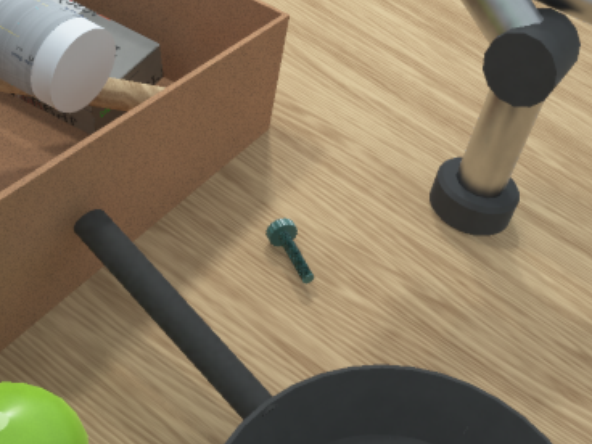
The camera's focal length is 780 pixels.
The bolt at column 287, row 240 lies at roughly 627 millimeters from the camera.
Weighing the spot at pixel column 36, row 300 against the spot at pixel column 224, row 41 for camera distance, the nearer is the spot at pixel column 36, row 300.
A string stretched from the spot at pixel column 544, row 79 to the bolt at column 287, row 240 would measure 237 millimeters.
